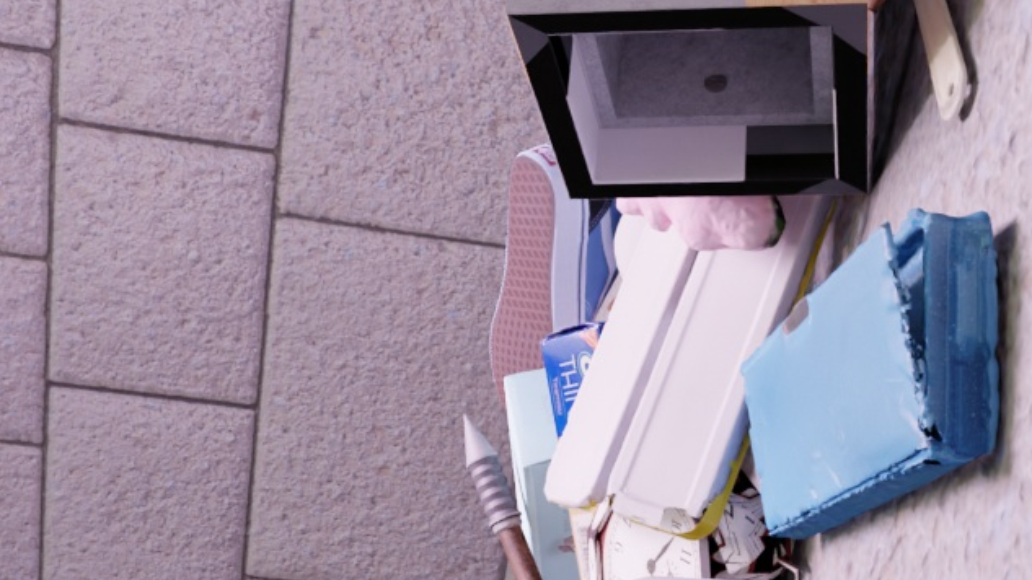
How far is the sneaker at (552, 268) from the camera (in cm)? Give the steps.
Edge pixels: (528, 148), (498, 391)
Real size across the view ≈ 17.3 cm
Size in pixels = sqrt((528 - 498)^2 + (391 - 148)^2) = 245 px
Focal length ≈ 1500 px
Distance = focal length * real size / size in pixels = 1500 * 17.3 / 245 = 105.9 cm
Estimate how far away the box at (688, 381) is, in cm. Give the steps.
Edge pixels: (793, 195), (686, 518)
Real size across the view ≈ 17.6 cm
Size in pixels = sqrt((793 - 686)^2 + (518 - 195)^2) = 340 px
Distance = focal length * real size / size in pixels = 1500 * 17.6 / 340 = 77.6 cm
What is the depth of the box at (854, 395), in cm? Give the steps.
Edge pixels: (985, 213), (772, 534)
Real size across the view ≈ 15.6 cm
Size in pixels = sqrt((985 - 772)^2 + (534 - 213)^2) = 385 px
Distance = focal length * real size / size in pixels = 1500 * 15.6 / 385 = 60.8 cm
